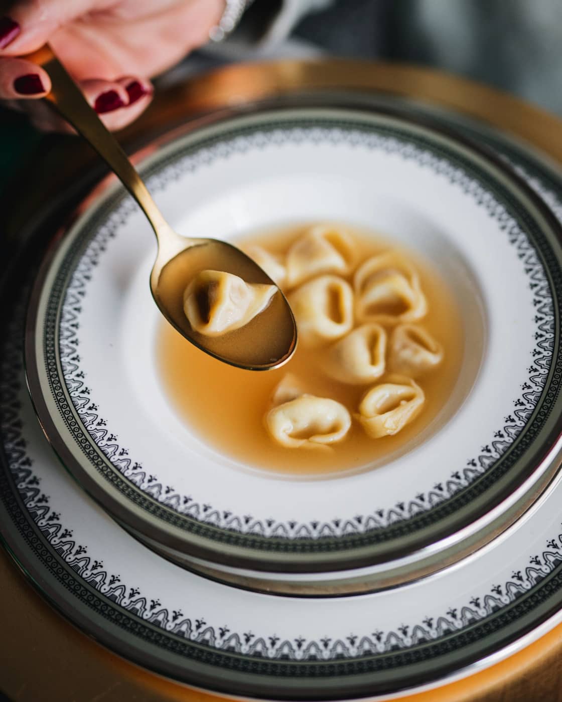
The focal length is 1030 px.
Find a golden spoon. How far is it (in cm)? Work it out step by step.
Position in the image: (180, 250)
Edges: (31, 54), (273, 366)
Apparent size = √((273 - 31)² + (366 - 54)²) = 395 px
Real size ≈ 14.6 cm
Depth = focal length · real size / apparent size = 1030 · 14.6 / 395 = 38.1 cm
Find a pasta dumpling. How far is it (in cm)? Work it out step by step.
Position in the image: (223, 302)
Edges: (183, 307), (274, 294)
Apparent size = √((274 - 183)² + (307 - 294)²) = 92 px
Real size ≈ 3.4 cm
Depth = focal length · real size / apparent size = 1030 · 3.4 / 92 = 38.1 cm
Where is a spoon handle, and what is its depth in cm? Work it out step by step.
Position in the image: (96, 134)
Edges: (36, 51), (167, 232)
Apparent size = √((167 - 36)² + (232 - 51)²) = 223 px
Real size ≈ 8.3 cm
Depth = focal length · real size / apparent size = 1030 · 8.3 / 223 = 38.3 cm
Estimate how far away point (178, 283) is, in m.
0.38
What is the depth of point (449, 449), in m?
0.32
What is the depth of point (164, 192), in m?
0.40
